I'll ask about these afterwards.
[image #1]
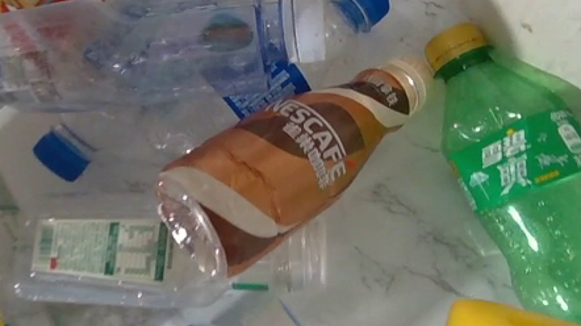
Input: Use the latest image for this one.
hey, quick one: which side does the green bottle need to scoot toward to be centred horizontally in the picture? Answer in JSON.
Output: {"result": "left"}
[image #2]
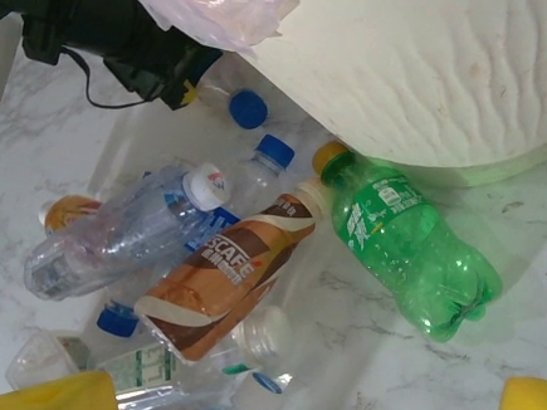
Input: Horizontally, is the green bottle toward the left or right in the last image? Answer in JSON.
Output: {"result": "right"}
